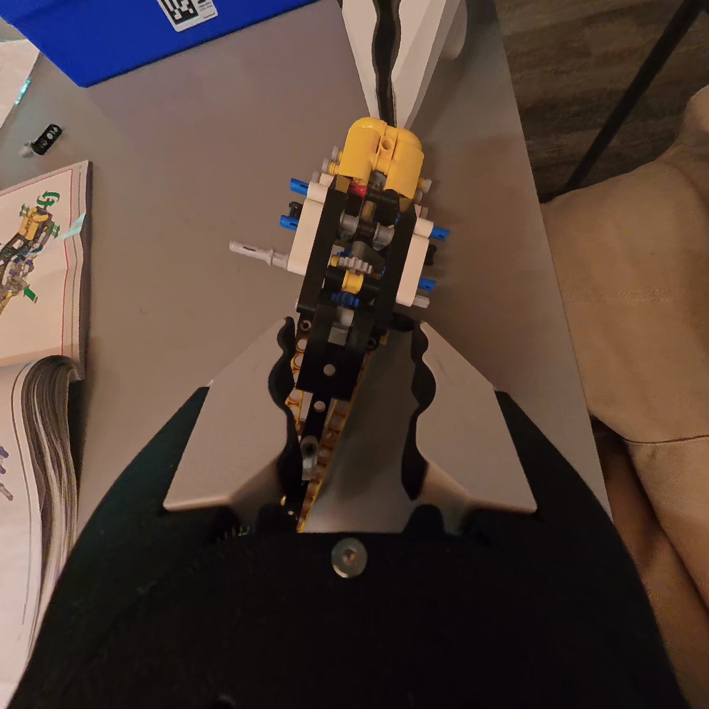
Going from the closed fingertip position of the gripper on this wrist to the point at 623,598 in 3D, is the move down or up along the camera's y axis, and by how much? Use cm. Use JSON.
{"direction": "down", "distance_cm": 5.5}

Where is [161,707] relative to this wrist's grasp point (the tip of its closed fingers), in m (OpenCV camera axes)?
(-0.023, 0.057, -0.116)

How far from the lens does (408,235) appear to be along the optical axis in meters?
0.13

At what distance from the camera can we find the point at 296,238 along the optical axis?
0.413 ft

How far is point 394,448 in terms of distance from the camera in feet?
0.53

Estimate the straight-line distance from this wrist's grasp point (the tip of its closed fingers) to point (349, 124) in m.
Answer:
0.17

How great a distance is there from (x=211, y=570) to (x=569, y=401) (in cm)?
16.9

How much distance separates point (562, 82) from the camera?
102.3 cm

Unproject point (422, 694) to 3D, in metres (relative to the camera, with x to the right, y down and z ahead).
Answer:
(0.009, 0.043, 0.037)

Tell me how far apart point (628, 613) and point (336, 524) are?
0.426 feet

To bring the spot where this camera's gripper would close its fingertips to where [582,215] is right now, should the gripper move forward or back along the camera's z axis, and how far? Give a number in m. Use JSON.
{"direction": "forward", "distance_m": 0.073}

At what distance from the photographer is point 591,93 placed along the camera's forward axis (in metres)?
0.99

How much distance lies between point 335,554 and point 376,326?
93mm

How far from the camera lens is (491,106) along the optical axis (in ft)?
0.67

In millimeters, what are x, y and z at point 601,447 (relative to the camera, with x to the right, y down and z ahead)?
(162, 61, 196)

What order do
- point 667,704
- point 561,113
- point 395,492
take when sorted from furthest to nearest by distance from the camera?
point 561,113 → point 395,492 → point 667,704

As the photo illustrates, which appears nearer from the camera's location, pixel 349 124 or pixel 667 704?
pixel 667 704

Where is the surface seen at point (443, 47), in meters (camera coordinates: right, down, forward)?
(0.048, -0.165, 0.160)

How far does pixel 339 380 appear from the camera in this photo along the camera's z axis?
0.417ft

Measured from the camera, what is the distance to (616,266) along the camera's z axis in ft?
0.66

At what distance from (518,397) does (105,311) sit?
0.28 metres

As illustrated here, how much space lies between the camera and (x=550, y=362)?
0.518 ft

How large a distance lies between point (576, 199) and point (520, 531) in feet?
0.95

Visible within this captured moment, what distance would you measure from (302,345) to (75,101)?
36.6 centimetres

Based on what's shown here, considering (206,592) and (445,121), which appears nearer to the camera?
(206,592)

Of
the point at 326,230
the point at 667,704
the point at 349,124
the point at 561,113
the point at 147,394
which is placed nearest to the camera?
the point at 667,704

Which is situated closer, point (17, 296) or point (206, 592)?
point (206, 592)
